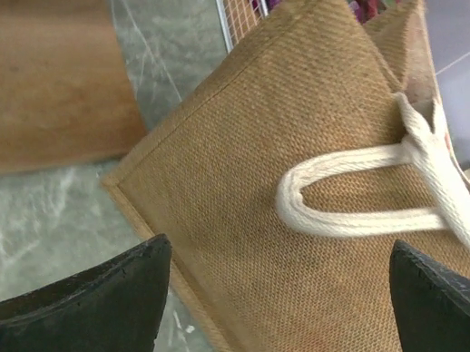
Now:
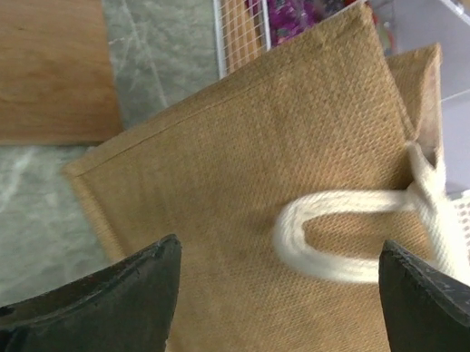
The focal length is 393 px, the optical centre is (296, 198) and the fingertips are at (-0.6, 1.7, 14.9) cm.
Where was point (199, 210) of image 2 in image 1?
[217, 197]
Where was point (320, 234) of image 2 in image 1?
[327, 198]
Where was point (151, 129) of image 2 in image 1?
[165, 129]
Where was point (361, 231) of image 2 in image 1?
[367, 191]
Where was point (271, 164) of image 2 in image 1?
[270, 140]
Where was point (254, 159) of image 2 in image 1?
[254, 138]
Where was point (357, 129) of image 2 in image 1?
[339, 90]
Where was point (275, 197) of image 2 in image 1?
[278, 170]
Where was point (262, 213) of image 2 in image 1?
[270, 188]
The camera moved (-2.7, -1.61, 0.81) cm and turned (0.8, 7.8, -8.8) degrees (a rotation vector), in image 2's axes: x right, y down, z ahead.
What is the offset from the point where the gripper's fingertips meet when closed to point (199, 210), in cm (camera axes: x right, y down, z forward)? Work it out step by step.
Same point in image 1: (217, 197)
Lens distortion: small
Corrected for the turn = (217, 197) rotated by (-0.8, -7.8, 8.8) degrees = (160, 186)
Disparity in x = 160 - 199 = -39 px
Pixels from centre = 160 - 296 = -136 px
Depth = (focal length · move right - pixels from centre · move ahead) / disparity = (393 · (-2.7) - (-136) · 0.81) / (-39) = (-1061.1 - (-110.16)) / (-39) = -950.94 / (-39) = 24.4 cm
Right of the camera = (x - centre x) · depth / focal length = (199 - 296) · 24.4 / 393 = -6.0 cm
Down from the camera = (y - centre y) · depth / focal length = (210 - 198) · 24.4 / 393 = 0.7 cm
From the fingertips = (right, down, depth) - fingertips = (-6.0, 0.7, 24.4) - (-0.6, 1.7, 14.9) = (-5.4, -1.0, 9.5) cm
Between the fingers? no
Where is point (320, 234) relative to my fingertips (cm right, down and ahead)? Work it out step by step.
Same point in image 1: (327, 198)
Lens distortion: small
Corrected for the turn = (327, 198) rotated by (-0.8, -7.8, 8.8) degrees = (273, 204)
Disparity in x = 273 - 320 = -47 px
Pixels from centre = 273 - 296 = -23 px
Depth = (focal length · move right - pixels from centre · move ahead) / disparity = (393 · (-2.7) - (-23) · 0.81) / (-47) = (-1061.1 - (-18.63)) / (-47) = -1042.47 / (-47) = 22.2 cm
Right of the camera = (x - centre x) · depth / focal length = (320 - 296) · 22.2 / 393 = 1.4 cm
Down from the camera = (y - centre y) · depth / focal length = (234 - 198) · 22.2 / 393 = 2.0 cm
From the fingertips = (right, down, depth) - fingertips = (1.4, 2.0, 22.2) - (-0.6, 1.7, 14.9) = (2.0, 0.3, 7.3) cm
Between the fingers? no
